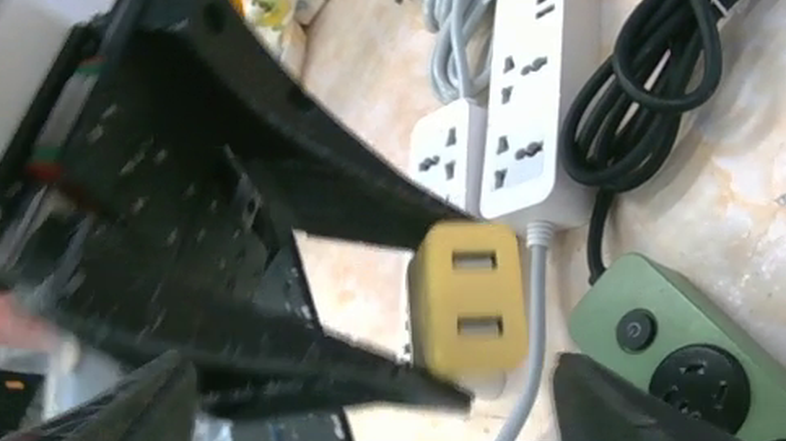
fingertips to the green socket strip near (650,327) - 14.9cm.
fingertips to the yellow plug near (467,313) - 4.2cm.
